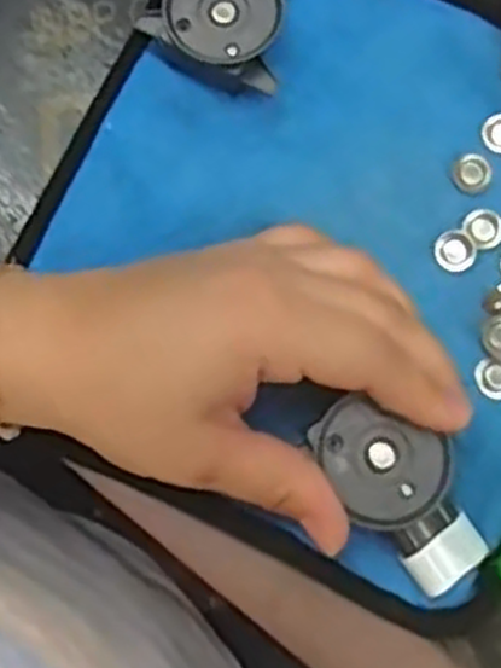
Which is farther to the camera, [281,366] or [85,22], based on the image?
[85,22]

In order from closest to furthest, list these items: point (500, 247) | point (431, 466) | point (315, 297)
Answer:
point (315, 297) < point (431, 466) < point (500, 247)

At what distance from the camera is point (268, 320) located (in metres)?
0.276

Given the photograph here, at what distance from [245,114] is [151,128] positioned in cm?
3.6

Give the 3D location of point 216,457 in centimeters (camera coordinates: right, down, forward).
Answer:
(-1.0, 3.5, 28.8)

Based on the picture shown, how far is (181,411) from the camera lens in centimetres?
27.9

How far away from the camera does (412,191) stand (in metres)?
0.345

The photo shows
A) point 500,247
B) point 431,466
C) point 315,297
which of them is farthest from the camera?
point 500,247

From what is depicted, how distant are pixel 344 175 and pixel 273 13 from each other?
65mm

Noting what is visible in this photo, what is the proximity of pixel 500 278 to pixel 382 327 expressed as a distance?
0.237ft

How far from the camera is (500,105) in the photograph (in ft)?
1.137

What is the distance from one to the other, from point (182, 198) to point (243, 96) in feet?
0.147

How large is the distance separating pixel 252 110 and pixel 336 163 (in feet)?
0.121

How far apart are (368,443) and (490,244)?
0.286 feet

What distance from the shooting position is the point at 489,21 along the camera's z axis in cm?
35.8

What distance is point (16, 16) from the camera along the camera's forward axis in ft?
1.172

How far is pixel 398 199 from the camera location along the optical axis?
344 mm

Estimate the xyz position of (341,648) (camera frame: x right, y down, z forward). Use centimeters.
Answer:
(2.9, 9.7, 32.1)

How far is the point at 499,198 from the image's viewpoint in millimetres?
342

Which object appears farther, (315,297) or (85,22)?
(85,22)

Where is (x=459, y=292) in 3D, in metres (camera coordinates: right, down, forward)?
(0.074, -0.015, 0.339)

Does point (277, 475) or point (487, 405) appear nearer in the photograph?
point (277, 475)

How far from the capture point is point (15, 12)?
35.8 cm
